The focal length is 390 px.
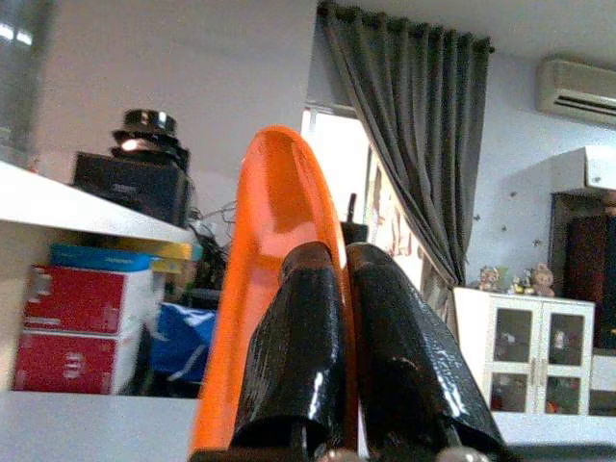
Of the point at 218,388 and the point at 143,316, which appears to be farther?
the point at 143,316

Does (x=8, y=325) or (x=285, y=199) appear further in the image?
(x=8, y=325)

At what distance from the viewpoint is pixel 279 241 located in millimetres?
168

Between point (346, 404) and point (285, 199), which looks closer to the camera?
point (346, 404)

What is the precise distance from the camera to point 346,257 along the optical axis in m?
0.085

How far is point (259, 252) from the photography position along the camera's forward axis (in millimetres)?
186

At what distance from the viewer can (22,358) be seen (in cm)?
66.6

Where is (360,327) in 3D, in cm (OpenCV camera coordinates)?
(0.9, 1.7, 6.7)

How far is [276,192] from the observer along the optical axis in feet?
0.540

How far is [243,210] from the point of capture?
0.626 feet

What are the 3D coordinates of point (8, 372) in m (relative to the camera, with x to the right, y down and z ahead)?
(-0.507, 0.244, 0.653)

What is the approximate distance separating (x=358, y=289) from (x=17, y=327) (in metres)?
0.804

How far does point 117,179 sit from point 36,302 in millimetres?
340

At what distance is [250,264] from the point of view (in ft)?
0.640

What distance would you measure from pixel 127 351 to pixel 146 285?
0.157 m

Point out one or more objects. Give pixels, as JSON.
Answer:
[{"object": "curtained window", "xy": [404, 134]}]

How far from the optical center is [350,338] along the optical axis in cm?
6.8

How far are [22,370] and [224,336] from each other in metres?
0.667
